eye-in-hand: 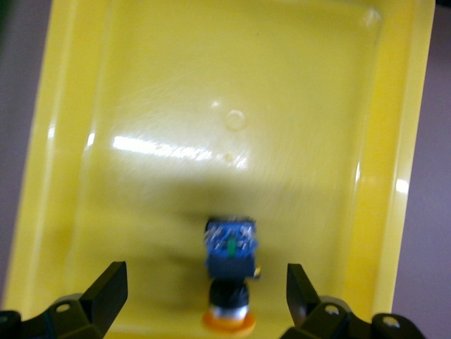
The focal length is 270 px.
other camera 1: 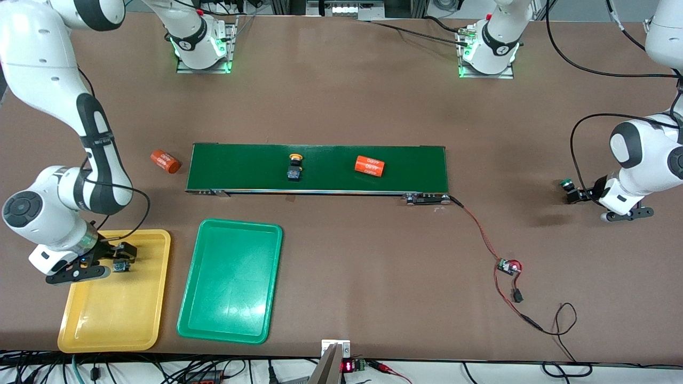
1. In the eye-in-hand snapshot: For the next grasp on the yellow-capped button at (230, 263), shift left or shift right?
Right.
